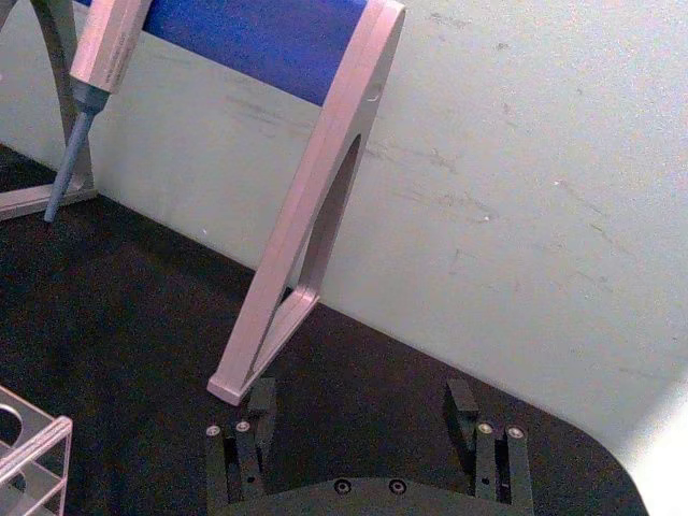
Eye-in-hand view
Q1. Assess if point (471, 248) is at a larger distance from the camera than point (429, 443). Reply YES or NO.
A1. YES

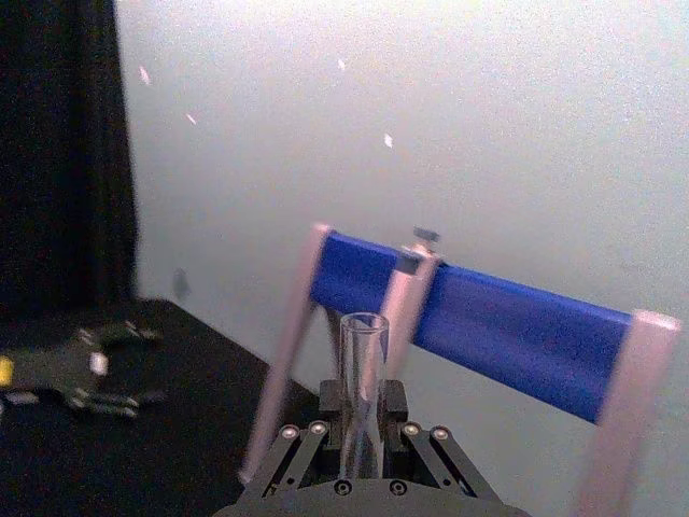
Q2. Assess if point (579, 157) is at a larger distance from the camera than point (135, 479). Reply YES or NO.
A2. NO

